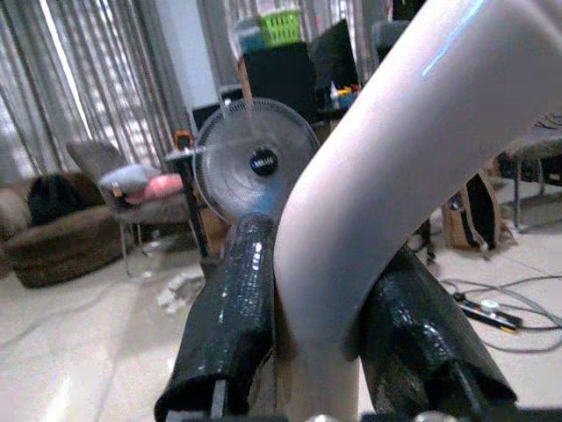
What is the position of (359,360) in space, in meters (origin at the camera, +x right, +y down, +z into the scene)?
(0.016, 0.031, 0.073)

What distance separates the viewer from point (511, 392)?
74mm

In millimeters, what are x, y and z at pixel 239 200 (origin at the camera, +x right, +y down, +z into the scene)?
(-129, -23, 1139)

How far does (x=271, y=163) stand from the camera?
1150mm

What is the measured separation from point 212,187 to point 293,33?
63.1 cm

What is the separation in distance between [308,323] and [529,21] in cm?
7.9

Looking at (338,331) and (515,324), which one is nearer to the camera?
(338,331)

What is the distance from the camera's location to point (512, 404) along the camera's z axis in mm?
72

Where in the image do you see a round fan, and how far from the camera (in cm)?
[255,166], 114.2 cm

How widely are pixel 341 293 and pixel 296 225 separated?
15 millimetres

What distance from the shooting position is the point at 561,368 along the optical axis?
0.875 metres

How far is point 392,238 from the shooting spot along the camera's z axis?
6.4cm

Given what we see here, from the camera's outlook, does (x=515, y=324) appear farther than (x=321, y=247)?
Yes

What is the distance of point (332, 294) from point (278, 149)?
112.2cm

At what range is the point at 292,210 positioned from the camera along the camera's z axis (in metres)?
0.072

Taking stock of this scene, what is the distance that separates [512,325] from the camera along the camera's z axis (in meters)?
1.014

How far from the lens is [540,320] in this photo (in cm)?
103.1
